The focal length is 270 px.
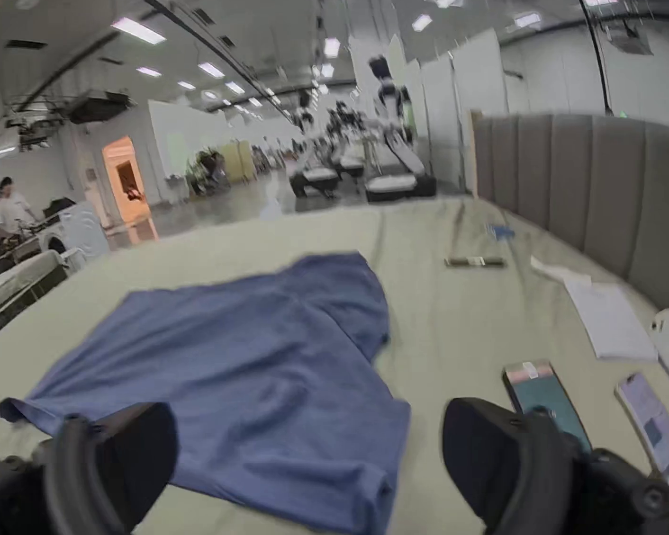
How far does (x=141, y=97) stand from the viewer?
17.718 feet

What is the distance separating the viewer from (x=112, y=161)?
5.52 m

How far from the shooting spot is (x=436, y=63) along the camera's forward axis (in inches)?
111.21

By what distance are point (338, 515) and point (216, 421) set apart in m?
0.17

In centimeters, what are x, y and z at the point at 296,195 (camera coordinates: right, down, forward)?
(-57.2, -111.0, 404.0)

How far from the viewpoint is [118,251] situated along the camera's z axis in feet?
3.66

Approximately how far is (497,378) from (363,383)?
0.17 meters

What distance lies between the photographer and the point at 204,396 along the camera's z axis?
29.0 cm

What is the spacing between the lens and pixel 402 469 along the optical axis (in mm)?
204

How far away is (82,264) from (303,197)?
3089 mm

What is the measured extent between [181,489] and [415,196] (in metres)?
2.61

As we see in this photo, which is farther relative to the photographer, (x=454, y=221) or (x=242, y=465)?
(x=454, y=221)

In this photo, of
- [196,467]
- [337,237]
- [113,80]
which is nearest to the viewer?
[196,467]

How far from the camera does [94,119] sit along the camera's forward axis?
436.0 centimetres

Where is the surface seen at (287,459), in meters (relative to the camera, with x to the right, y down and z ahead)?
(-0.040, 0.181, 0.208)

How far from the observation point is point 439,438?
0.23m

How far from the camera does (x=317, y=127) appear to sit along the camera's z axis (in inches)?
140.32

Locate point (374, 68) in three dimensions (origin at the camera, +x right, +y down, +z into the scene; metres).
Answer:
(0.431, -1.908, 2.138)

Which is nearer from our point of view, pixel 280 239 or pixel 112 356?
pixel 112 356

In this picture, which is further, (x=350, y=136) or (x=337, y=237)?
(x=350, y=136)

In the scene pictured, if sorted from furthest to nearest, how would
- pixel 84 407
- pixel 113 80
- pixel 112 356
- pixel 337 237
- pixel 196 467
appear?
pixel 113 80 > pixel 337 237 > pixel 112 356 > pixel 84 407 > pixel 196 467

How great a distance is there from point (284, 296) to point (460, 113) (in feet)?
11.09

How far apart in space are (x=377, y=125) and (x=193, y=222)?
125.67 inches
